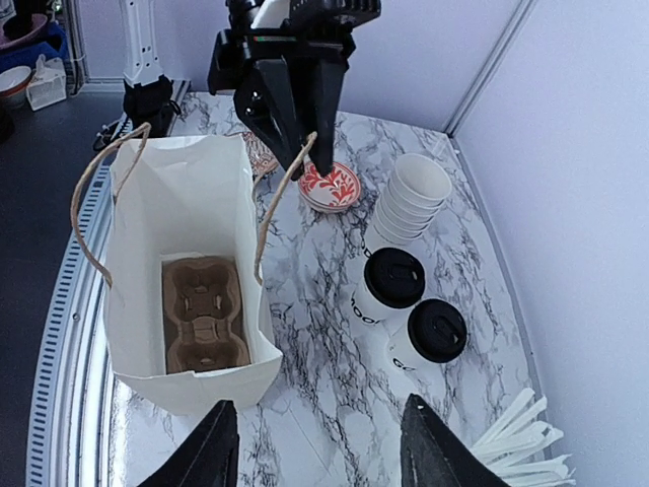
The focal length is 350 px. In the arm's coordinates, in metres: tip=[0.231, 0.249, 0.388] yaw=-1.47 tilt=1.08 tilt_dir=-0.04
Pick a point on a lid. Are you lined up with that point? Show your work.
Lid: pixel (395, 279)
Spot straight below the gripper: (243, 444)
Error right in the picture ≈ 0.174 m
Error up in the picture ≈ 0.203 m
Picture right, in the arm's axes = (cos(yaw), sin(yaw)) = (cos(-1.47), sin(-1.47)) = (0.101, -0.995)
Picture up, in the arm's axes = (-sin(yaw), cos(yaw)) = (0.995, 0.101)
Move = error right × picture right + error up × picture up = 0.174 × (0.101, -0.995) + 0.203 × (0.995, 0.101) = (0.220, -0.153) m
Target = tip + move = (0.231, 0.249) + (0.220, -0.153) = (0.451, 0.096) m
Length of the move = √(0.220² + (-0.153)²) = 0.268 m
Lined up (within 0.02 m)? 0.268 ≥ 0.02, so no
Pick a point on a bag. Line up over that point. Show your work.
Bag: pixel (184, 203)
Spot straight below the gripper: (243, 444)
Error right in the picture ≈ -0.098 m
Error up in the picture ≈ 0.237 m
Picture right, in the arm's axes = (cos(yaw), sin(yaw)) = (cos(-1.47), sin(-1.47)) = (0.101, -0.995)
Picture up, in the arm's axes = (-sin(yaw), cos(yaw)) = (0.995, 0.101)
Move = error right × picture right + error up × picture up = -0.098 × (0.101, -0.995) + 0.237 × (0.995, 0.101) = (0.226, 0.121) m
Target = tip + move = (0.231, 0.249) + (0.226, 0.121) = (0.457, 0.370) m
Length of the move = √(0.226² + 0.121²) = 0.256 m
Lined up to begin with (within 0.02 m)? 0.256 ≥ 0.02, so no
